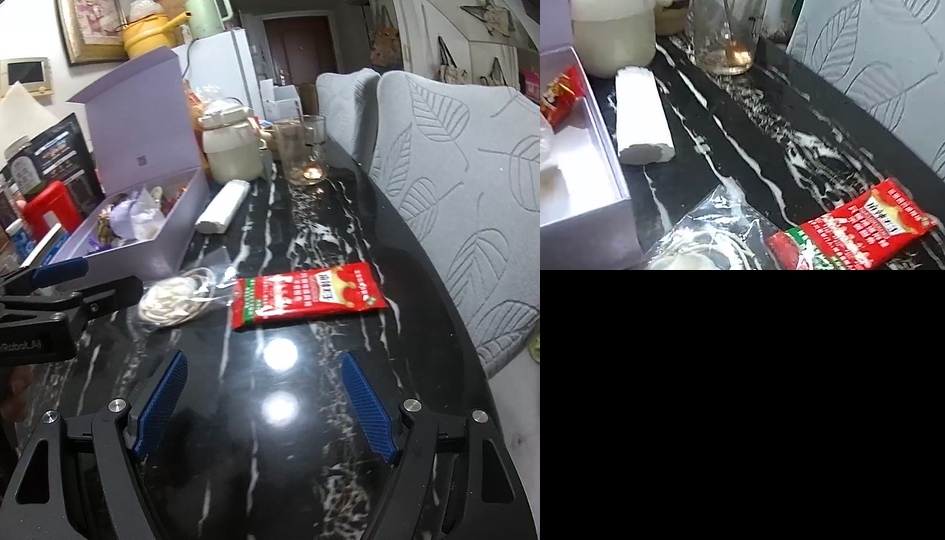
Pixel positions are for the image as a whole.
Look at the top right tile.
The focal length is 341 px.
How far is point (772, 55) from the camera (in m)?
0.434
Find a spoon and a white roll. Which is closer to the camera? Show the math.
Spoon: at (729, 29), depth ≈ 34.0 cm
White roll: at (641, 117), depth ≈ 27.7 cm
Depths: 27.7 < 34.0
Answer: white roll
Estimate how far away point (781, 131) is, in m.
0.311
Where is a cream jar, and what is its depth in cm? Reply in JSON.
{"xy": [614, 17], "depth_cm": 29.9}
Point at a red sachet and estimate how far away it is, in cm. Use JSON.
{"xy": [851, 239], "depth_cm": 21.6}
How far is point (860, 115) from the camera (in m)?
0.348
